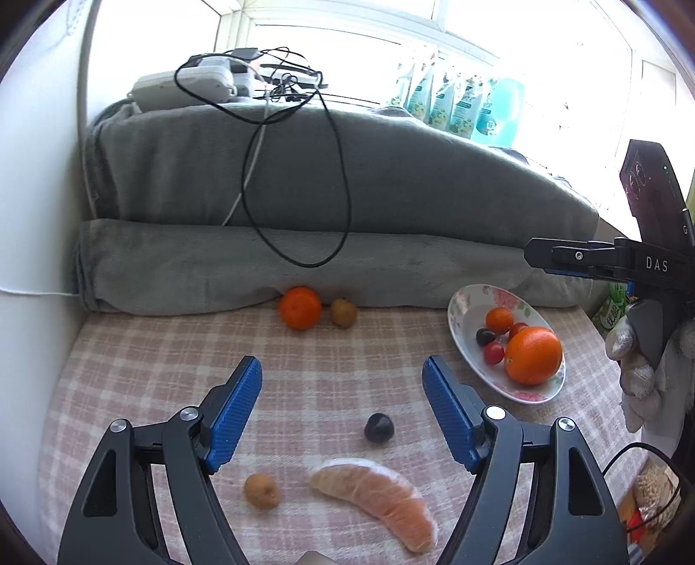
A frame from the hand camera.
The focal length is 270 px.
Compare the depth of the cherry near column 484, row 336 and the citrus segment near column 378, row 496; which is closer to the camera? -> the citrus segment
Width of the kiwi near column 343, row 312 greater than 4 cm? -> no
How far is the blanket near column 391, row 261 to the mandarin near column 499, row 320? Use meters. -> 0.151 m
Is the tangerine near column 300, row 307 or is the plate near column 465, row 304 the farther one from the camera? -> the plate
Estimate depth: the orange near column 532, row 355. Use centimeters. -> 21.4 cm
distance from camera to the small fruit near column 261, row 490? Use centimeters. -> 13.2 cm
